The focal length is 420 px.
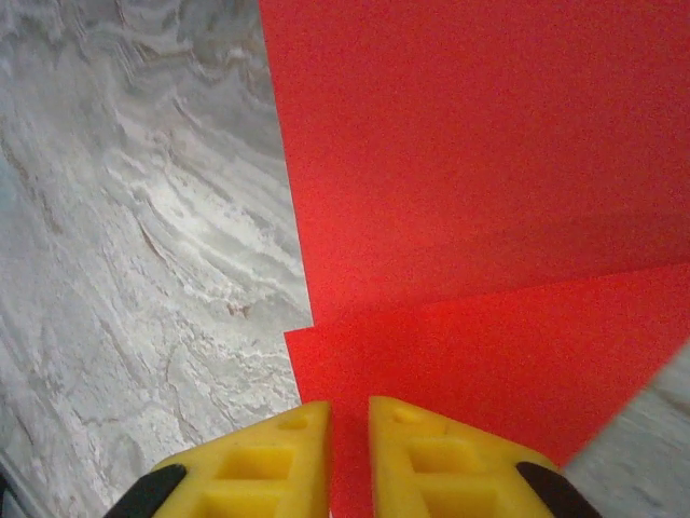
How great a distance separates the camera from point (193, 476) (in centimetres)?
6.2

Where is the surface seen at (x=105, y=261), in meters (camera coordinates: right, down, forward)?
(-0.117, 0.001, 0.203)

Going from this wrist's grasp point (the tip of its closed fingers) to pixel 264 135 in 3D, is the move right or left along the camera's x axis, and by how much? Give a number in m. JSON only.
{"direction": "left", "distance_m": 0.029}

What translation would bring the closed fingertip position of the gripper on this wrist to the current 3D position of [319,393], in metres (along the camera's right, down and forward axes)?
(-0.009, 0.002, 0.026)

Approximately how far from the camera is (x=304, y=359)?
0.415 feet

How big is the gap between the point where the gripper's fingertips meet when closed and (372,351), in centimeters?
2.6

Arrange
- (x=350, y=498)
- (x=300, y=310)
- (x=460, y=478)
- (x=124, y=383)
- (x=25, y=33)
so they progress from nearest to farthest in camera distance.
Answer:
(x=460, y=478) < (x=350, y=498) < (x=300, y=310) < (x=124, y=383) < (x=25, y=33)

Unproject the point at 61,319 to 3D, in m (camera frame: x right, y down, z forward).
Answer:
(-0.158, 0.034, 0.232)

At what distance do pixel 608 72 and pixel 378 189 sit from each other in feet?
0.189

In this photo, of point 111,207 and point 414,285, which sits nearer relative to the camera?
point 414,285

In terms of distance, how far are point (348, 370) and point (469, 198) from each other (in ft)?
0.186

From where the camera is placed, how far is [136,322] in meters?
0.190

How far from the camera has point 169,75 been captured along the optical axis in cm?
17.0

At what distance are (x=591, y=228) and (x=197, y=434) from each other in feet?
0.513

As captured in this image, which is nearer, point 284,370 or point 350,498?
point 350,498

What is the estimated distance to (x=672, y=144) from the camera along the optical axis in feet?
0.267

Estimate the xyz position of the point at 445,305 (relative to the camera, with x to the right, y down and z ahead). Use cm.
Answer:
(2.5, 1.2, 10.6)

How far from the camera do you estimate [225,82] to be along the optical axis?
0.498 feet

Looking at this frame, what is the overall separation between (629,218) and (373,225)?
0.060m

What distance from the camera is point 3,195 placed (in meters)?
0.273

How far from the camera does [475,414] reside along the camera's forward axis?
0.326ft

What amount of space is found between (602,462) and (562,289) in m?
0.038

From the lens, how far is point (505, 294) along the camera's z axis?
98mm

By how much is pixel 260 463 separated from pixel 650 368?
0.078 metres

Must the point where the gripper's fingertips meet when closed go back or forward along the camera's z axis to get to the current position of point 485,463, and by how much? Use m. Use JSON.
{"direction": "back", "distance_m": 0.029}

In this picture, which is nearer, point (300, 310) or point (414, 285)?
point (414, 285)

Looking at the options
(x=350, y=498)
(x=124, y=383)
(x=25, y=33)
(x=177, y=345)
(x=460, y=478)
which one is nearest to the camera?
(x=460, y=478)
